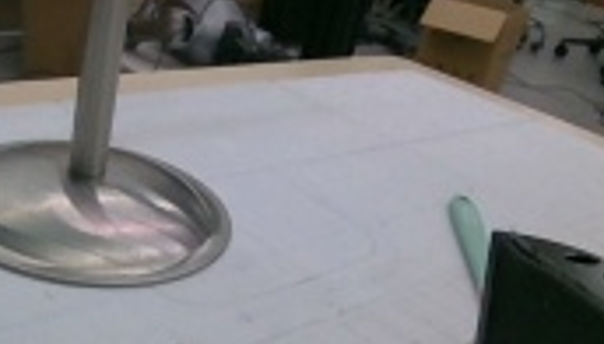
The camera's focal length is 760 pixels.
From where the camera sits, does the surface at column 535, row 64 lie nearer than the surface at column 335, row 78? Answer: No
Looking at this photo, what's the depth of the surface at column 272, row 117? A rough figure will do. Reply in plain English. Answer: The surface at column 272, row 117 is at a depth of 0.56 metres.
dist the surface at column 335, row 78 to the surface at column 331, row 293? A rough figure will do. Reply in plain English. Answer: The estimated distance from the surface at column 331, row 293 to the surface at column 335, row 78 is 0.36 metres.
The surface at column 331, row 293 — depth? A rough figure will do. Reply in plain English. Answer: From the lens, the surface at column 331, row 293 is about 0.35 metres away.
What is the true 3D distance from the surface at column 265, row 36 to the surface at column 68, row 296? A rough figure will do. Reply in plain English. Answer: A string stretched from the surface at column 265, row 36 to the surface at column 68, row 296 would measure 2.50 metres.
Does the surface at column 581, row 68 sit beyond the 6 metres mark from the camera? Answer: No
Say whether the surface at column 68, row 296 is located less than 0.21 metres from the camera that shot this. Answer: No
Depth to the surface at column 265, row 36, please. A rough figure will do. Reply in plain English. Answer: By my estimate, the surface at column 265, row 36 is 2.74 metres from the camera.
